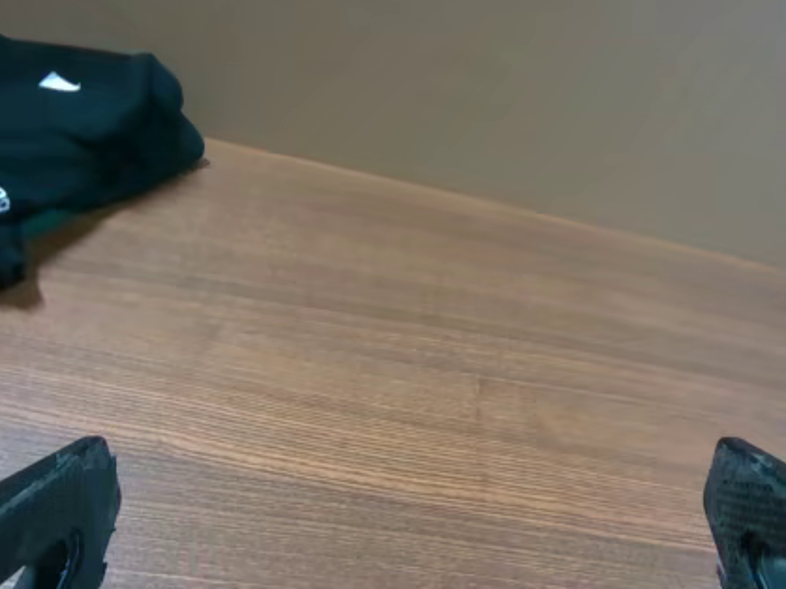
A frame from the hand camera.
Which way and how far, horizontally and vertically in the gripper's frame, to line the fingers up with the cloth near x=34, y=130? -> 27.0 cm left and 3.7 cm down
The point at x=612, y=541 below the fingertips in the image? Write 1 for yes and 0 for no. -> 1
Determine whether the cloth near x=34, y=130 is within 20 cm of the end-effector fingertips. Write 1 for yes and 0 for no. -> 0
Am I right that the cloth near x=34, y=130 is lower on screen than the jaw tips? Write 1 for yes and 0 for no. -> 0
